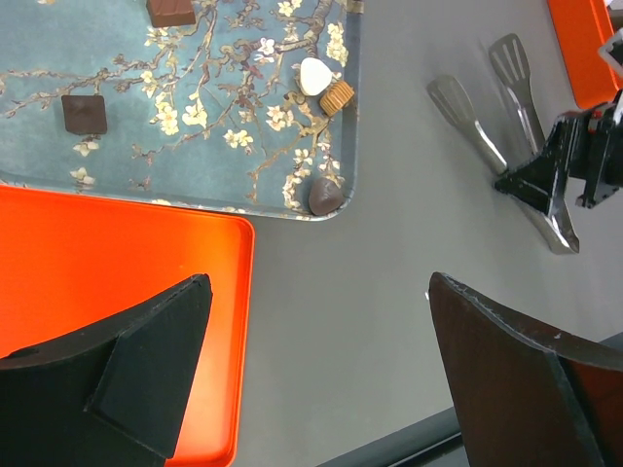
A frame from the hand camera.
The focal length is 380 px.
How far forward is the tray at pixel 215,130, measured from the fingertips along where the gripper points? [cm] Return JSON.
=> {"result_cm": 19.4}
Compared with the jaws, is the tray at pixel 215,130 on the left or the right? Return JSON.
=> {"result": "left"}
